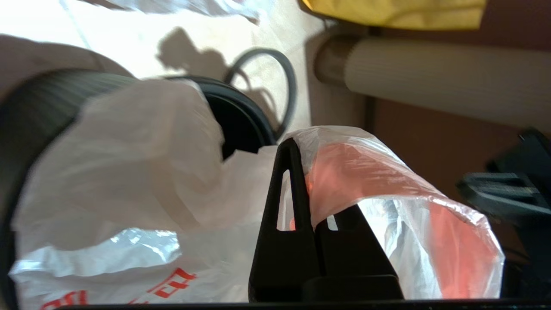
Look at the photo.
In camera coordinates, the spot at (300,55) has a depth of 65.9 centimeters.
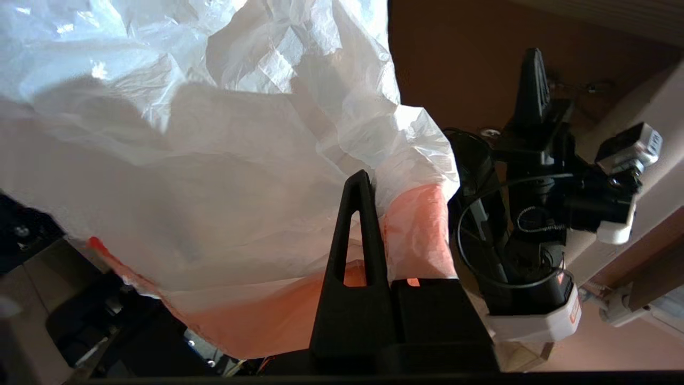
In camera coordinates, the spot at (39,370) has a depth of 48.3 centimeters.
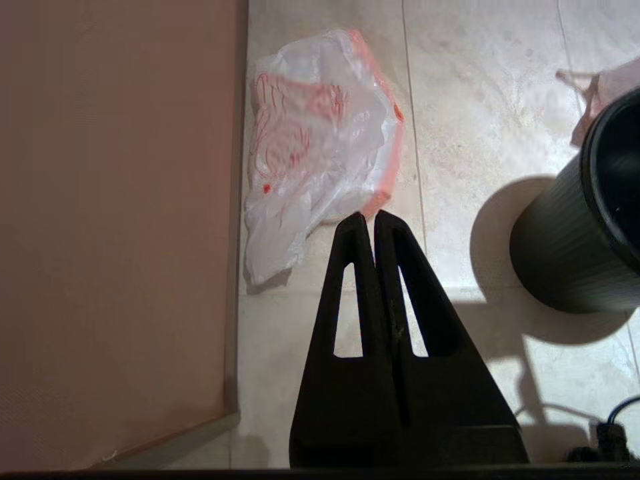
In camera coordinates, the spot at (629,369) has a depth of 64.1 centimeters.
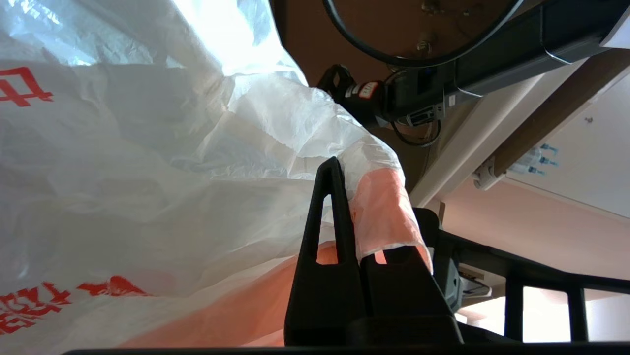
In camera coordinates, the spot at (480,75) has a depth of 43.8 centimeters.
